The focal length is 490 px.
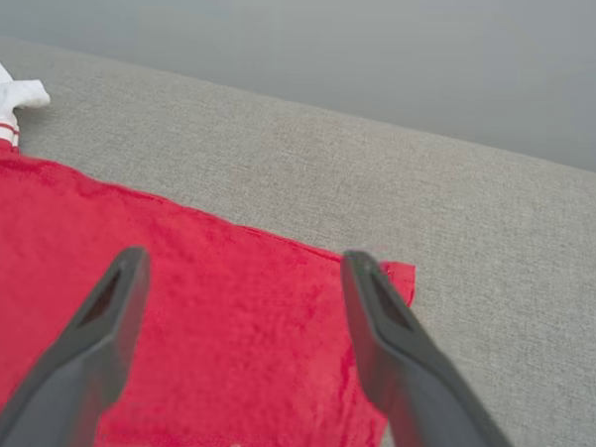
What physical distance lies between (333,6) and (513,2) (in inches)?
7.14

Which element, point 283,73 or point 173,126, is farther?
point 283,73

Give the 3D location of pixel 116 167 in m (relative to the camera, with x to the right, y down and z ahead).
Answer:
(-0.127, -0.039, 0.327)

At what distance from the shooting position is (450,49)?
562 millimetres

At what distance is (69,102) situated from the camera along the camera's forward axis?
378mm

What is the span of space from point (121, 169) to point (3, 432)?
0.946 ft

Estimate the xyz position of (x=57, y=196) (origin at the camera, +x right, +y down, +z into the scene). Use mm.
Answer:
(-155, -17, 297)

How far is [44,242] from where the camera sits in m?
0.272

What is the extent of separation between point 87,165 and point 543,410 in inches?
12.05

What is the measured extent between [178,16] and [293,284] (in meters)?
0.487

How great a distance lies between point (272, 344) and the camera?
254 millimetres

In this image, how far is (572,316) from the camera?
307 mm

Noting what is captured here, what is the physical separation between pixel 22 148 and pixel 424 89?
0.454 metres

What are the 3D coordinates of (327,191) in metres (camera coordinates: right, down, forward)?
(0.019, -0.022, 0.346)

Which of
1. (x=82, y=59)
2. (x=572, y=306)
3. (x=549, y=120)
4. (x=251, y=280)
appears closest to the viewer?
(x=251, y=280)

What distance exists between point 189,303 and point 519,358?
7.05 inches

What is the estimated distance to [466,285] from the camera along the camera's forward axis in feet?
1.010

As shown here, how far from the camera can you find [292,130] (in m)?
0.402

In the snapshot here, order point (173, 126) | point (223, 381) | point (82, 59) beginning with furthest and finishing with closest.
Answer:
point (82, 59)
point (173, 126)
point (223, 381)

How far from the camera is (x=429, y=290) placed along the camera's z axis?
0.984 feet

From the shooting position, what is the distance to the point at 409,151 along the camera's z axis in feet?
1.349

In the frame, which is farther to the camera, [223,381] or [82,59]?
[82,59]

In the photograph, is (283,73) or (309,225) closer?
(309,225)
